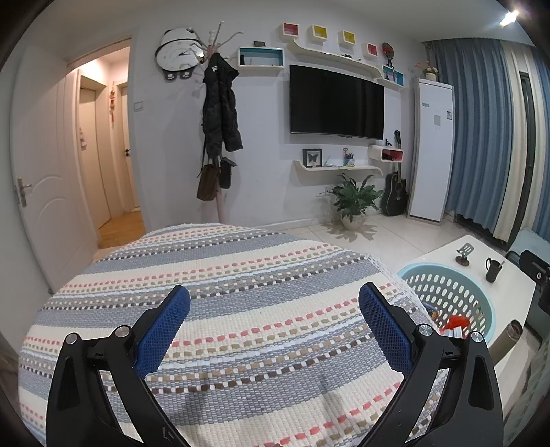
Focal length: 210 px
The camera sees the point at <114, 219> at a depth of 8ft.
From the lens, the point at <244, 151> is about 5ft away.
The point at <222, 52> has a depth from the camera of 4ft.
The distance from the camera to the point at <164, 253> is 1ft.
